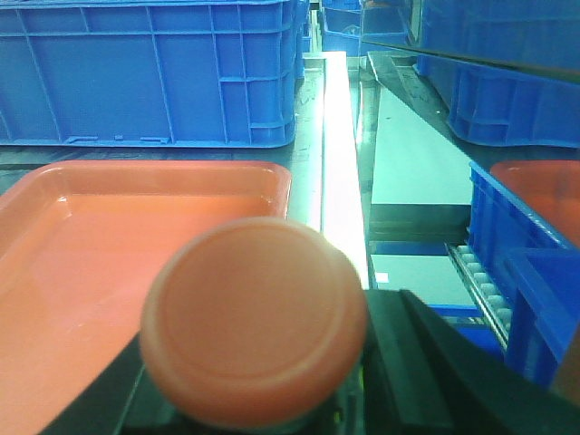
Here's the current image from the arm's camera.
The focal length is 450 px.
Along the camera's viewing axis, the red button at (255, 321) is 7 cm out.
Of the spot at pixel (184, 298) and the spot at pixel (540, 328), the one farther from the camera is the spot at pixel (540, 328).
The camera is separated from the spot at pixel (71, 370) by 28 cm.
The spot at pixel (443, 371) sits 8 cm from the camera.
Looking at the spot at pixel (505, 43) and the spot at pixel (286, 381), the one further back is the spot at pixel (505, 43).
In this image, the depth of the spot at pixel (308, 381) is roughly 7 cm.
The actual distance between the spot at pixel (308, 381) and the spot at pixel (71, 370) is close to 27 cm.
